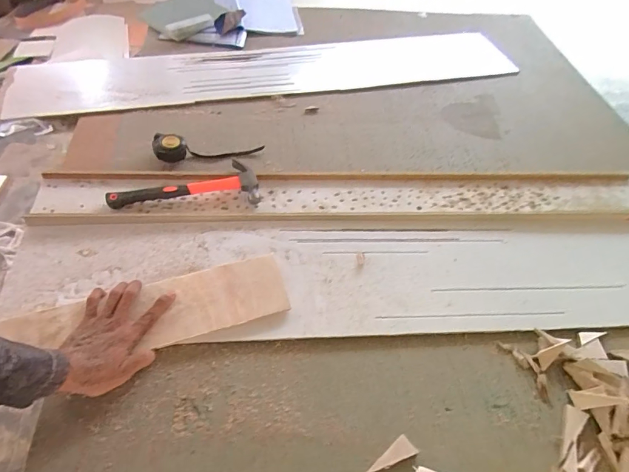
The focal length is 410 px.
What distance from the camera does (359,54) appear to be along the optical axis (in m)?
1.08

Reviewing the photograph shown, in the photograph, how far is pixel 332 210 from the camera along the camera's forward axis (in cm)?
75.6

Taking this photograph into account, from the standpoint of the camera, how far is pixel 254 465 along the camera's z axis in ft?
1.64

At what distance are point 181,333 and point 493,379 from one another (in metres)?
0.46

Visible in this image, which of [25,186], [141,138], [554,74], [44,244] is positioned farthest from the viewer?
[25,186]

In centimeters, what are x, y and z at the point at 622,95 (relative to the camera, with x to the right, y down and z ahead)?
(162.2, -74.4, 229.3)

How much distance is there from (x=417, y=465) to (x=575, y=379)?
0.27 m

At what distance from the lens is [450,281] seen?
690 mm

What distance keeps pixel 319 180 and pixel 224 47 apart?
53.3cm

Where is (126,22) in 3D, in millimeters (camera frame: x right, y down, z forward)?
(-1087, -1235, 2279)

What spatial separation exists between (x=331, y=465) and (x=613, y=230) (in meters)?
0.66

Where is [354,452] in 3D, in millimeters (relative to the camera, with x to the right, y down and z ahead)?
(50, 275, 523)

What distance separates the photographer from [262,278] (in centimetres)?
62.9

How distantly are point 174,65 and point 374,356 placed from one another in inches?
32.63

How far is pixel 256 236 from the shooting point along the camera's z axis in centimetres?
69.9

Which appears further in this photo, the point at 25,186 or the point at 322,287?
the point at 25,186

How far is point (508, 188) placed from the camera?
0.82 metres

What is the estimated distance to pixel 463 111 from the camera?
982 mm

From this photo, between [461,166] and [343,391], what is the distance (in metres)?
0.55

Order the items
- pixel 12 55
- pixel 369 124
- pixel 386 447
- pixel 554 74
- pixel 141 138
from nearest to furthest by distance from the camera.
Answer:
pixel 386 447 < pixel 141 138 < pixel 369 124 < pixel 554 74 < pixel 12 55

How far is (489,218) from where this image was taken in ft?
2.54

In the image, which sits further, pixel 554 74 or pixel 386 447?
pixel 554 74

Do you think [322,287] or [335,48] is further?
[335,48]
